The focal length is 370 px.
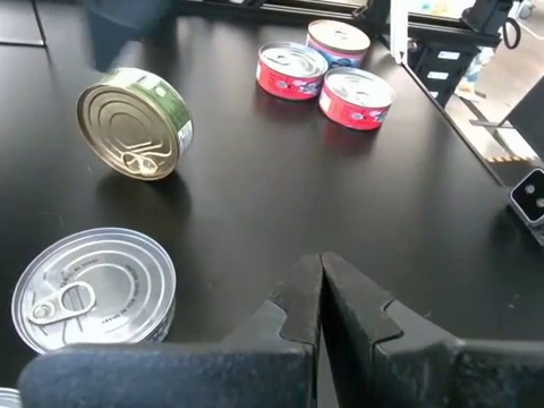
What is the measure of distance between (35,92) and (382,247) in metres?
0.363

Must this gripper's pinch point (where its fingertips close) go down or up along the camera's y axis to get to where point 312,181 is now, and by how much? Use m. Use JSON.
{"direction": "up", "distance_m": 0.041}

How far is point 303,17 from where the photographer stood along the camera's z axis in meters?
0.598

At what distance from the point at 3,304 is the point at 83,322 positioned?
0.234 ft

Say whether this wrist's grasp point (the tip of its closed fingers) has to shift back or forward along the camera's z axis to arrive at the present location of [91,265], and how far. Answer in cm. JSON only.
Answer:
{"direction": "forward", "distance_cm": 11.5}

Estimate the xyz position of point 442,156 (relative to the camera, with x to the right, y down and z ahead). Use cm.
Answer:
(19.9, -5.5, 41.8)

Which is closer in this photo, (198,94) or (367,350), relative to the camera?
(367,350)

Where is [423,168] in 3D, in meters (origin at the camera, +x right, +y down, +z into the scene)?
(0.167, -0.039, 0.397)

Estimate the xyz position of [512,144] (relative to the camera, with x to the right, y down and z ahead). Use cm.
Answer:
(136.4, -33.7, 200.4)

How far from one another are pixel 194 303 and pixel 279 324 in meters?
0.200

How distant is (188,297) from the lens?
253 mm

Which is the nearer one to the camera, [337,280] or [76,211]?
[337,280]

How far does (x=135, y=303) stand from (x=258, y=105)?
27.5cm

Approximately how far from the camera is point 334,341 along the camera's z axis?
0.084 metres

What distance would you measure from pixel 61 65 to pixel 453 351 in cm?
47.5

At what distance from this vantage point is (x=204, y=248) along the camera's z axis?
28.1 cm

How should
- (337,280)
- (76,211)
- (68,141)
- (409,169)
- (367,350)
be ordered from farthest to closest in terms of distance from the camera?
(409,169) → (68,141) → (76,211) → (337,280) → (367,350)

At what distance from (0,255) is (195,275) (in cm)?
12.9

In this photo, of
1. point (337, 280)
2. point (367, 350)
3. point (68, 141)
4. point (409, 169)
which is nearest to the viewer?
point (367, 350)

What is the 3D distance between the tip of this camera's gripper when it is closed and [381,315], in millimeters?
43

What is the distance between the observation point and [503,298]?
0.296 meters

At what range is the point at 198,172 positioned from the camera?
333 millimetres

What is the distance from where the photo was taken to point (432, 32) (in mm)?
648

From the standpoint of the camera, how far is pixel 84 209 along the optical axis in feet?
0.943

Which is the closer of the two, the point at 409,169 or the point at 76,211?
the point at 76,211

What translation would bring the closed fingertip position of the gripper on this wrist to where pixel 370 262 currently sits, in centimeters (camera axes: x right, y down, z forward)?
(6.6, 2.8, 19.0)

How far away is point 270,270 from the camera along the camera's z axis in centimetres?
27.8
